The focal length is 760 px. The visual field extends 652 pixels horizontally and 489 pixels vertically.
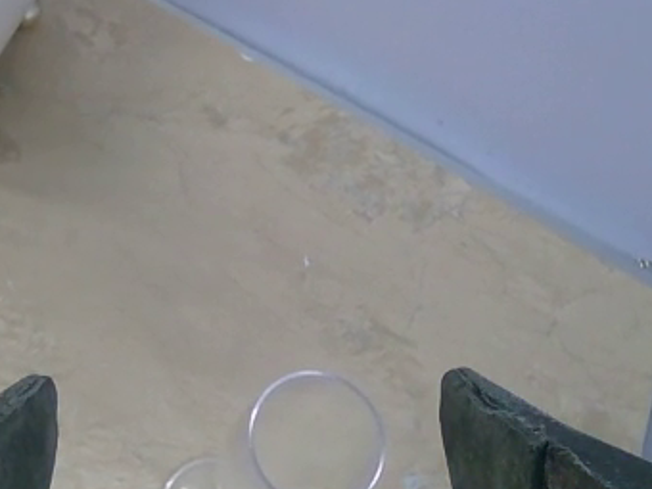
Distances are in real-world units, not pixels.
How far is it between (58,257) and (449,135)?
0.337 meters

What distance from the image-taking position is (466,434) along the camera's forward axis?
131mm

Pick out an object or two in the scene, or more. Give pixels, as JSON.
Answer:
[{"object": "spare clear glass", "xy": [296, 466]}]

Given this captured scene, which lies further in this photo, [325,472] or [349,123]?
[349,123]

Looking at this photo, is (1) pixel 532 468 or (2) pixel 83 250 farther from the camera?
(2) pixel 83 250

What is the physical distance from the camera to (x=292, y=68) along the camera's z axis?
2.132 ft

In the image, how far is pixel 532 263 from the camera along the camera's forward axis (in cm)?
62.4

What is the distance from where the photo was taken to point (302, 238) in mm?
564

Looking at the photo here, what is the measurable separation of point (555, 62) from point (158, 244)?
31.2 centimetres

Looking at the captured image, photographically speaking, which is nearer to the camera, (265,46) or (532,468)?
(532,468)

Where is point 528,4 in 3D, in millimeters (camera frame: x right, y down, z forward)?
(136, -162, 539)

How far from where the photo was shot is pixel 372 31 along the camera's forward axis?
601 millimetres

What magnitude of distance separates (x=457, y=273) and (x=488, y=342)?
5.8 cm

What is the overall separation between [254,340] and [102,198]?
5.80 inches

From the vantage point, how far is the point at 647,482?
0.090 m

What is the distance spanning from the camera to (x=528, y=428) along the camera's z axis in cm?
10.9

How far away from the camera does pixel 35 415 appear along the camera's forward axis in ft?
0.426

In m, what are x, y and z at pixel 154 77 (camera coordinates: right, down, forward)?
(-0.134, -0.129, 0.586)
